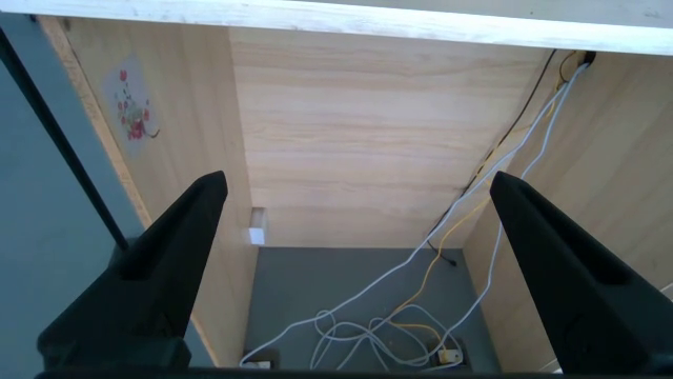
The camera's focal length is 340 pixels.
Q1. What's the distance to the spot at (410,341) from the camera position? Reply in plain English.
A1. The spot at (410,341) has a depth from the camera of 107.8 centimetres.

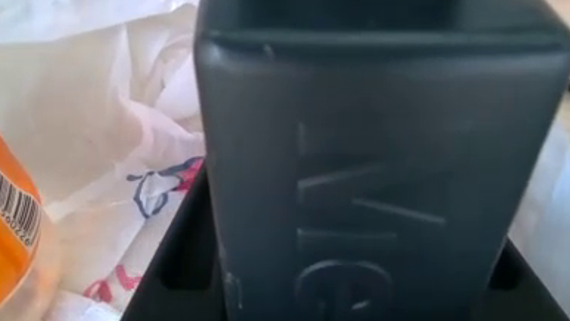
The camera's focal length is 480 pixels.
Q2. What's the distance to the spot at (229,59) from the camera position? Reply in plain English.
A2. The spot at (229,59) has a depth from the camera of 4.6 centimetres.

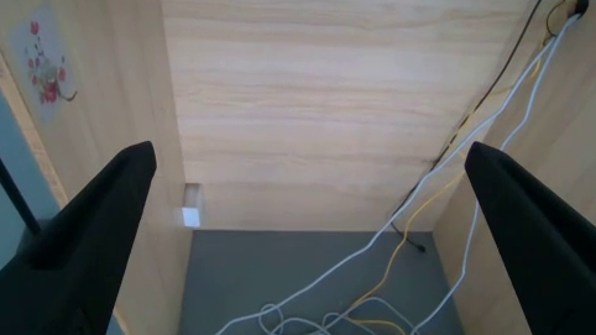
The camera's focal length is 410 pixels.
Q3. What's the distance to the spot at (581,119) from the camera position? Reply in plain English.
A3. The spot at (581,119) has a depth from the camera of 75.8 centimetres.

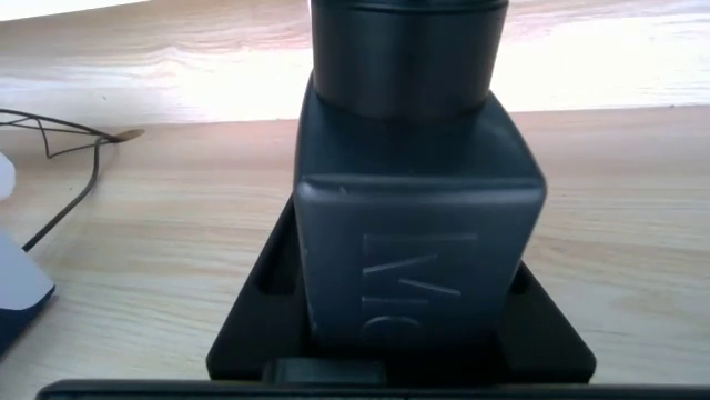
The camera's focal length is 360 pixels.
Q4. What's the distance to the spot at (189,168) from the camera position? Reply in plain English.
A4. The spot at (189,168) has a depth from the camera of 38.9 centimetres.

